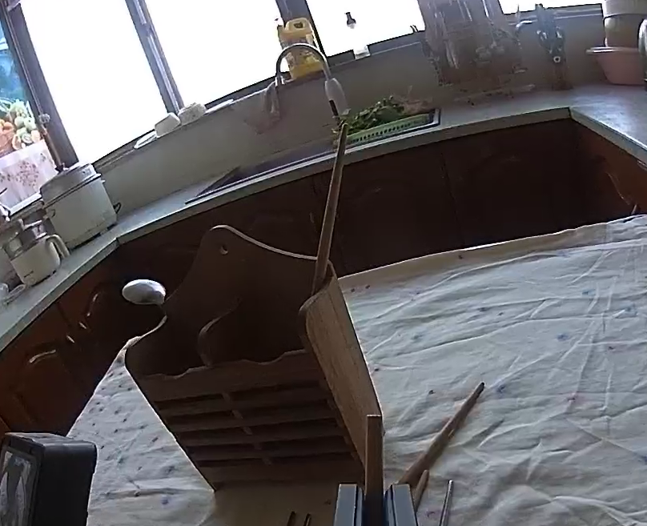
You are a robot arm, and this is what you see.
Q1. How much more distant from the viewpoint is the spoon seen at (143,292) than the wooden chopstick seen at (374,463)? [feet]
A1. About 0.8 feet further away.

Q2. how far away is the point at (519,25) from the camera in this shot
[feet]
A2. Somewhere near 4.5 feet.

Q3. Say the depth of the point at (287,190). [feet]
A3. Maybe 4.5 feet.

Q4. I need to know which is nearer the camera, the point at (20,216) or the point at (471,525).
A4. The point at (471,525) is nearer the lens.

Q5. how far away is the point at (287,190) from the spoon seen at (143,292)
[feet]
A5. roughly 3.4 feet

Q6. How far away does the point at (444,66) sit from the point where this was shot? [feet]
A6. Depth: 4.9 feet.

